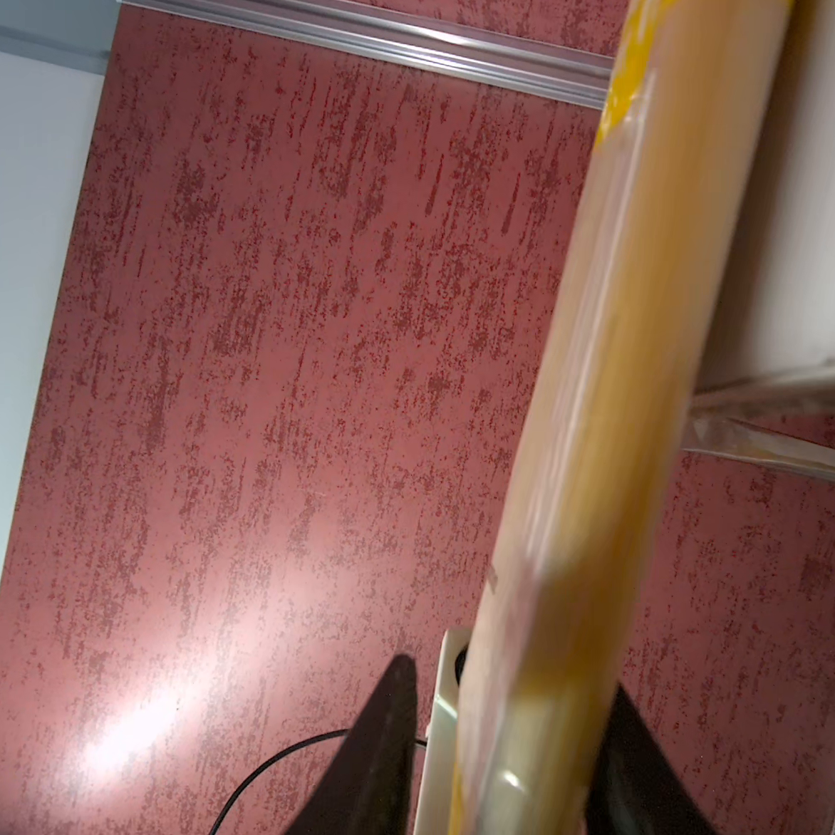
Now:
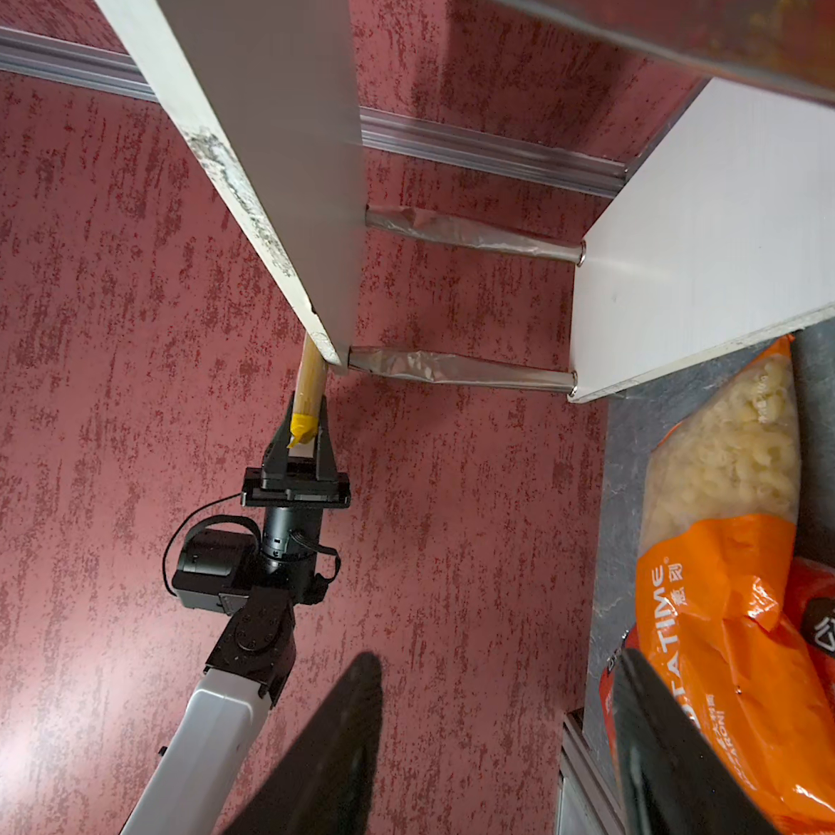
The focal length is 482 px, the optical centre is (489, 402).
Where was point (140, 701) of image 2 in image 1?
[297, 723]
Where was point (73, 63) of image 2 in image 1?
[292, 13]
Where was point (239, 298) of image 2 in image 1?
[437, 299]
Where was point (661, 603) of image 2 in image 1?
out of view
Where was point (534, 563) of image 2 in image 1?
[758, 682]
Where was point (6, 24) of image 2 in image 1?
out of view
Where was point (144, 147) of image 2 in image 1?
[353, 113]
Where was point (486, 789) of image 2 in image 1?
out of view
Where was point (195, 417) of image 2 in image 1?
[377, 431]
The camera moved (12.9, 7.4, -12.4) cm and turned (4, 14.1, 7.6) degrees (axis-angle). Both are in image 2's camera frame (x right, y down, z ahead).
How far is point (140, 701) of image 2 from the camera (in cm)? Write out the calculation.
Match in image 1: (297, 723)
Lens distortion: small, but non-square pixels can throw off triangulation
Depth by eye ≈ 58.3 cm
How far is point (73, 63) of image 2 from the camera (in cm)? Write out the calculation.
Match in image 1: (292, 13)
Lens distortion: small, but non-square pixels can throw off triangulation
Depth by eye ≈ 59.5 cm
